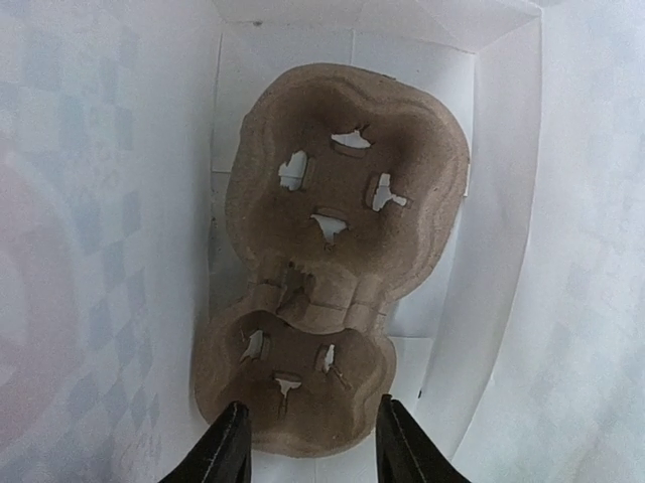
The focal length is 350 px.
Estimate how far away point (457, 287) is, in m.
0.202
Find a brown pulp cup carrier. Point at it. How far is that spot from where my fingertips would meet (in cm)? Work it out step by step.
Where the fingertips would meet: at (314, 417), depth ~ 9.4 cm
Brown pulp cup carrier: at (300, 351), depth ~ 21.2 cm
Forward = object depth - fingertip depth = 21.2 - 9.4 = 11.8 cm
Right of the fingertips ~ -0.8 cm
Down from the fingertips ~ 1.8 cm
Straight-line distance = sqrt(forward**2 + right**2 + down**2) = sqrt(11.8**2 + (-0.8)**2 + 1.8**2) = 12.0 cm
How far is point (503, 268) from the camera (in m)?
0.155
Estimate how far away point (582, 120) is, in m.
0.097
